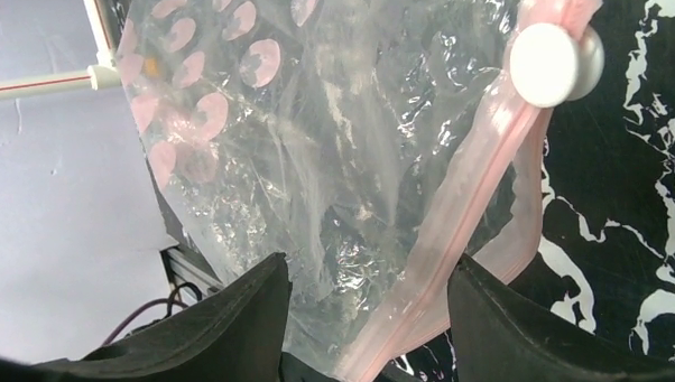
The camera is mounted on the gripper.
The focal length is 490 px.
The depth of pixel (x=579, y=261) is 19 centimeters.
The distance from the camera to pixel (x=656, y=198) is 16 centimeters.
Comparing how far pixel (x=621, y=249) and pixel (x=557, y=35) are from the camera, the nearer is pixel (x=557, y=35).
